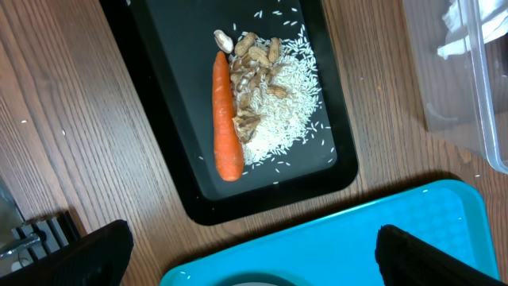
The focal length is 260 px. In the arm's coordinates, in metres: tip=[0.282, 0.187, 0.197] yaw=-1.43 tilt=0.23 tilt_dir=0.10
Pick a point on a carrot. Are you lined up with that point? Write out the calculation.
Carrot: pixel (228, 150)
Going straight down, the gripper lands at: (252, 138)
Offset right in the picture ≈ -0.025 m
Offset up in the picture ≈ -0.013 m
Picture right, in the arm's axes = (cos(yaw), sin(yaw)) = (cos(-1.43), sin(-1.43)) = (0.140, -0.990)
Picture up, in the arm's axes = (-sin(yaw), cos(yaw)) = (0.990, 0.140)
Move = offset right × picture right + offset up × picture up = -0.025 × (0.140, -0.990) + (-0.013) × (0.990, 0.140) = (-0.016, 0.023) m
Goal = tip + move = (0.282, 0.187) + (-0.016, 0.023) = (0.266, 0.210) m
Length of the move = √((-0.016)² + 0.023²) = 0.028 m
Lined up (within 0.02 m)? 0.028 ≥ 0.02, so no
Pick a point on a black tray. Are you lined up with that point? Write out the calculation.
Black tray: pixel (163, 28)
Going straight down, the gripper lands at: (252, 138)
Offset right in the picture ≈ -0.094 m
Offset up in the picture ≈ 0.110 m
Picture right, in the arm's axes = (cos(yaw), sin(yaw)) = (cos(-1.43), sin(-1.43)) = (0.140, -0.990)
Picture up, in the arm's axes = (-sin(yaw), cos(yaw)) = (0.990, 0.140)
Move = offset right × picture right + offset up × picture up = -0.094 × (0.140, -0.990) + 0.110 × (0.990, 0.140) = (0.096, 0.108) m
Goal = tip + move = (0.282, 0.187) + (0.096, 0.108) = (0.378, 0.295) m
Length of the move = √(0.096² + 0.108²) = 0.144 m
Lined up (within 0.02 m)? 0.144 ≥ 0.02, so no
